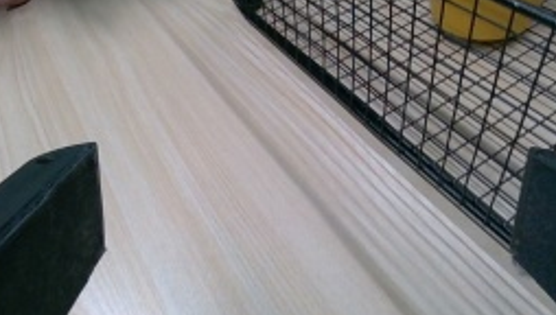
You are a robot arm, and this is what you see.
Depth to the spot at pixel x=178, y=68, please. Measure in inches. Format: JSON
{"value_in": 12}
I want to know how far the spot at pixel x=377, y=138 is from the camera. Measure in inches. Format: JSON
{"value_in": 10}
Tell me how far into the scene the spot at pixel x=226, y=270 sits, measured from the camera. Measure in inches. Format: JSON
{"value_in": 8}
